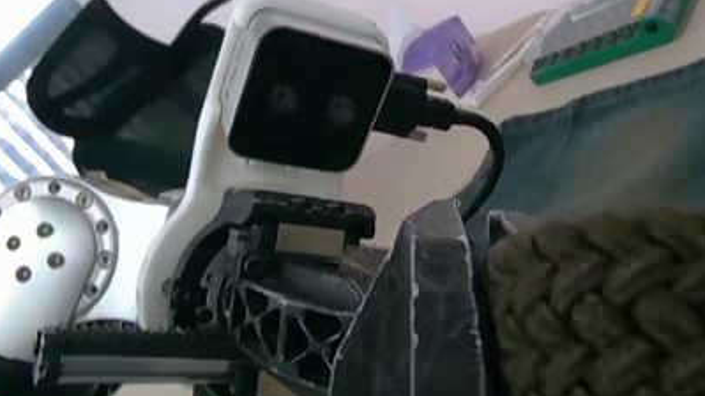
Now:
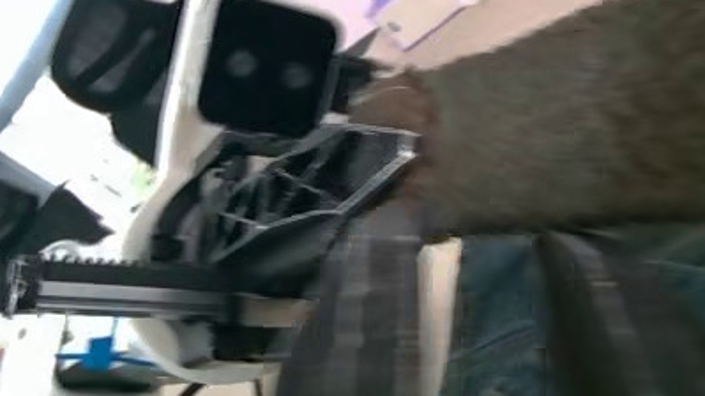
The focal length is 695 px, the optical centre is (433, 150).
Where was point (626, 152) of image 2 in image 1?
moved
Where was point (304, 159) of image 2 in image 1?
moved
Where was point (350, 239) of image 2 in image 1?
on the gripper
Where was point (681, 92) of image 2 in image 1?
moved
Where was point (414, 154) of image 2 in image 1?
moved
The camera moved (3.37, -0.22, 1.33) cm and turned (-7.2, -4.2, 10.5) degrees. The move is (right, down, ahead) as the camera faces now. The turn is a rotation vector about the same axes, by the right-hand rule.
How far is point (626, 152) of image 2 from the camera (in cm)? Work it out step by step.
Match in image 1: it moved, so can't triangulate
Depth by eye ~ 9.3 cm
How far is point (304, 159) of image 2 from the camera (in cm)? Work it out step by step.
Match in image 1: it moved, so can't triangulate
Depth by eye ~ 15.4 cm
